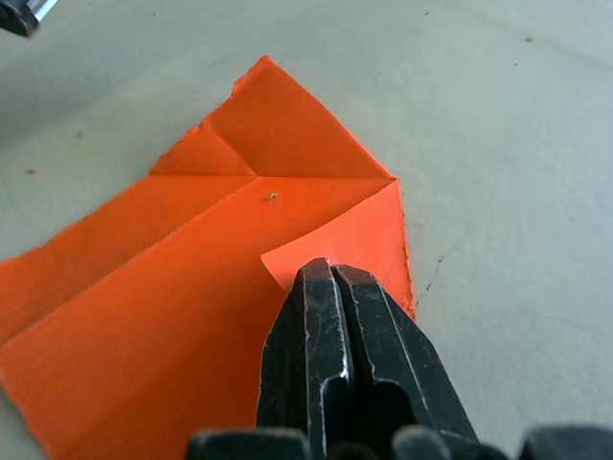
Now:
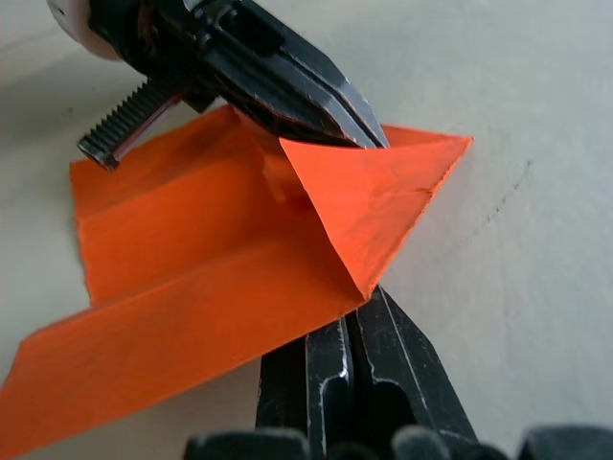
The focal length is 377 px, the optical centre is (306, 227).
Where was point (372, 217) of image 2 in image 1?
hidden
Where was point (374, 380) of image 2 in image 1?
on the gripper
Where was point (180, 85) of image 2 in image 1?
moved
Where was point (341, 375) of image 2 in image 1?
on the gripper
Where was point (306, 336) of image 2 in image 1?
on the gripper
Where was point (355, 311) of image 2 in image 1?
on the gripper
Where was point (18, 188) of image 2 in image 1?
out of view
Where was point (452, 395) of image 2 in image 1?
on the gripper
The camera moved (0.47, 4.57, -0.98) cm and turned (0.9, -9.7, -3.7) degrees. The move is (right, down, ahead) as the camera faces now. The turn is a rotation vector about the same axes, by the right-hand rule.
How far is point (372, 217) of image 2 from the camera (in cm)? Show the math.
Same point in image 1: hidden, so can't triangulate
Depth by eye ~ 10.1 cm
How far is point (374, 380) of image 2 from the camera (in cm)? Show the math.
Same point in image 1: it moves with the camera, so can't triangulate
Depth by eye ~ 5.9 cm
